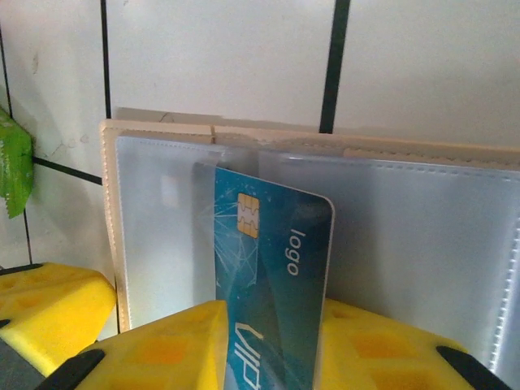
(1) Across the image, toward the blue card, which way does the green packet need to go? Left or right?
A: left
B: right
Solution: B
(2) To be placed on the green packet, does the blue card have to go down or up in the frame?
A: up
B: down
Solution: A
(3) The blue card stays put while the green packet is moved to it. Is that move closer to the camera or farther from the camera?
A: closer
B: farther
Solution: A
